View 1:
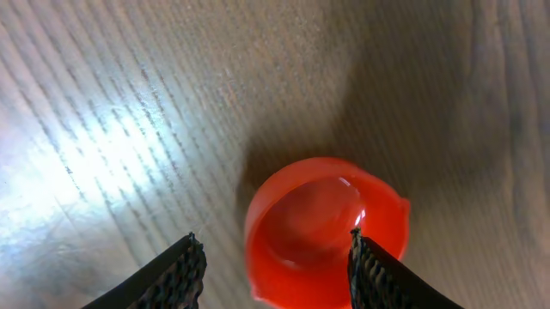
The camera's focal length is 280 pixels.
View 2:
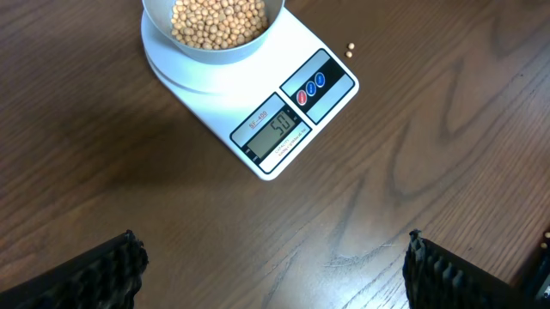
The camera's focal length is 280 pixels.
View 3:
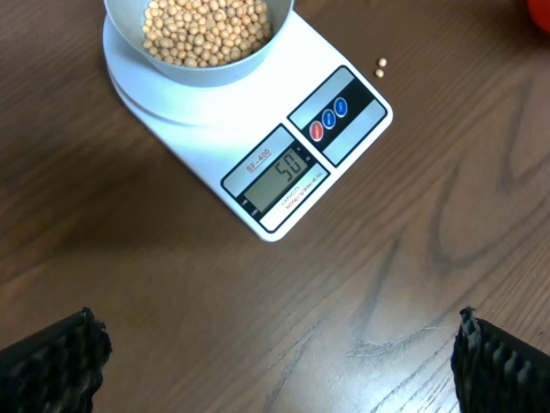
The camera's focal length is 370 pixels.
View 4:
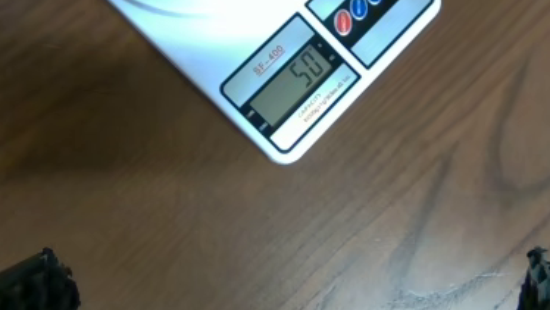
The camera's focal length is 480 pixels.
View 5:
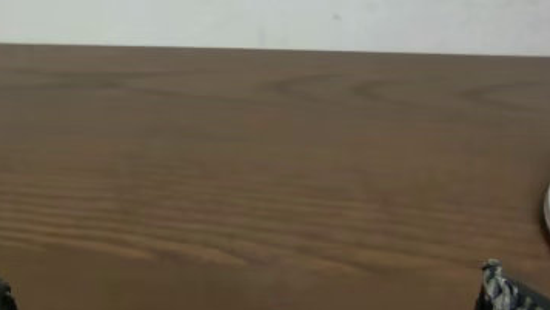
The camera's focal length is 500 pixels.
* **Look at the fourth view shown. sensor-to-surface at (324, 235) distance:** 289 millimetres
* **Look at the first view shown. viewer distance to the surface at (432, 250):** 147 millimetres
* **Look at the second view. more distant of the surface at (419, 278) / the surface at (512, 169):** the surface at (512, 169)
